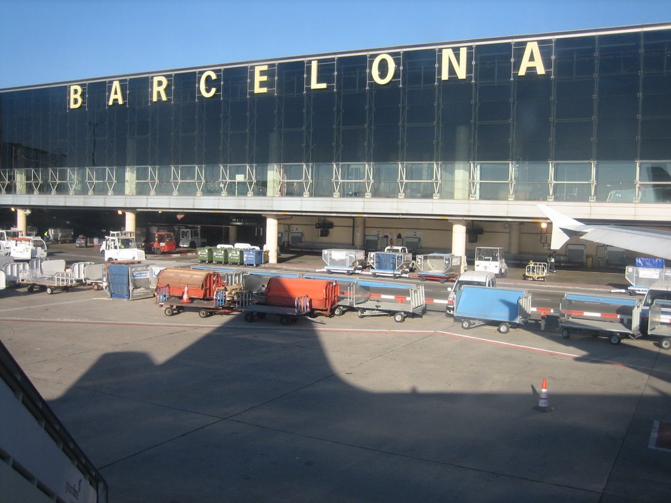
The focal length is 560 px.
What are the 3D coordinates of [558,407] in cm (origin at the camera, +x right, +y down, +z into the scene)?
(500, 350, 1262)

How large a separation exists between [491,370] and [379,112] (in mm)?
33867

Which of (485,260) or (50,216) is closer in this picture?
(485,260)

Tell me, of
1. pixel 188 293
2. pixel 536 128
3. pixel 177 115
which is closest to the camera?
pixel 188 293

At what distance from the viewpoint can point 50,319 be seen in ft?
75.7

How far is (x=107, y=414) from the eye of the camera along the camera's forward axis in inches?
466

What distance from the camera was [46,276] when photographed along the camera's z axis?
31281 mm

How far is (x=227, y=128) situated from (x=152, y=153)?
29.2 ft

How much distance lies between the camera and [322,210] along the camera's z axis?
48094mm

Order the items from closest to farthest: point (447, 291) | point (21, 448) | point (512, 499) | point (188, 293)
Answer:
point (21, 448), point (512, 499), point (188, 293), point (447, 291)

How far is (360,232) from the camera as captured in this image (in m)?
62.3

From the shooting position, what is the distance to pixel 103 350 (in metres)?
17.6

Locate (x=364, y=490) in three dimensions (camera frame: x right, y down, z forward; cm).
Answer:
(43, 362, 855)

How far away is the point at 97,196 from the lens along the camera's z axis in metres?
57.8

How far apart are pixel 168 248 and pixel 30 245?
15.8 m

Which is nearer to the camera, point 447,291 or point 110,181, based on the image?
point 447,291

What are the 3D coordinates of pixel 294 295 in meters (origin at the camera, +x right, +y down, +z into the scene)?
(-1.66, 1.80, 22.92)

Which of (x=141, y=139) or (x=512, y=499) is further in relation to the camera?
(x=141, y=139)

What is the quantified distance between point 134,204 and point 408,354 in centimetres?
4499

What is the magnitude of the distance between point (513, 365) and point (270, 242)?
36881mm

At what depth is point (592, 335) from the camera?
2064 centimetres

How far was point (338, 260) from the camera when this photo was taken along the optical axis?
44.8m

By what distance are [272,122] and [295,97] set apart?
3.04 m
